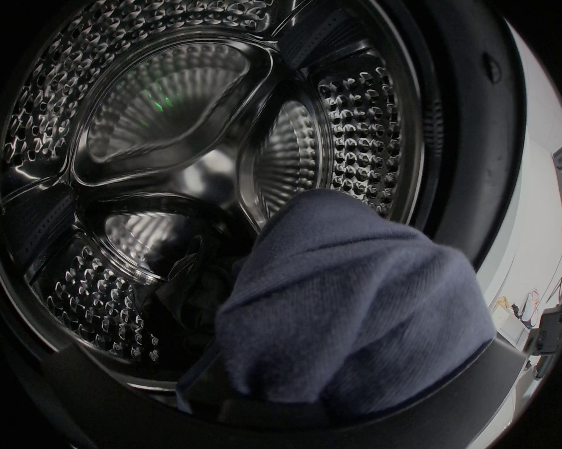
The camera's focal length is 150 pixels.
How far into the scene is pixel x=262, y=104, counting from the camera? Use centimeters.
It's about 21 cm away.
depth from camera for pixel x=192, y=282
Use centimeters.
14 cm from the camera.
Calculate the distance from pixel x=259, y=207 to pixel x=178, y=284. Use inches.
Around 7 in.
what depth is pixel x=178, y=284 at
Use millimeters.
136 mm, roughly.
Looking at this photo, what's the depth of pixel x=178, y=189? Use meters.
0.20 m from the camera.
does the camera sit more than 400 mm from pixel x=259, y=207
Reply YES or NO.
NO
